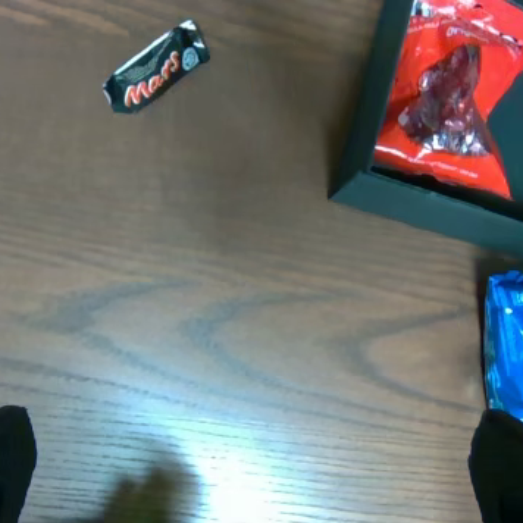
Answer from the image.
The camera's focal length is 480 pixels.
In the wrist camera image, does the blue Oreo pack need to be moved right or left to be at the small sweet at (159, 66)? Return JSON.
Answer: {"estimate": "left"}
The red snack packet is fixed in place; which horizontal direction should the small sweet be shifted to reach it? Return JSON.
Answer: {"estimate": "right"}
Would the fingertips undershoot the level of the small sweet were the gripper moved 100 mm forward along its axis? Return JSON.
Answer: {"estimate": true}
